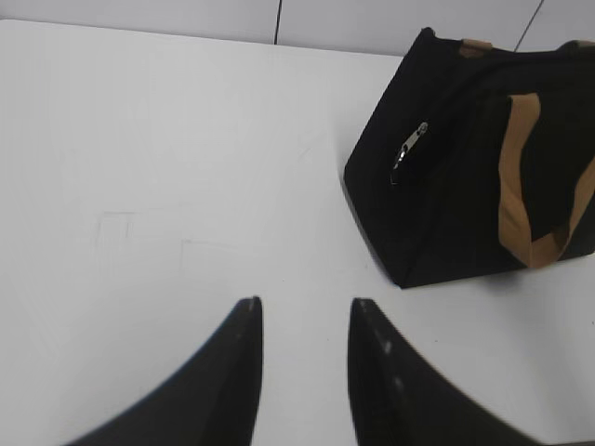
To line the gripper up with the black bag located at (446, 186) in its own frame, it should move 4.3 inches to the right and 1.3 inches down.
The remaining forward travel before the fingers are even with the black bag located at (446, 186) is 9.3 inches.
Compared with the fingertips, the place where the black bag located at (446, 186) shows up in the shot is higher.
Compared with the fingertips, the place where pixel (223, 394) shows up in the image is lower.
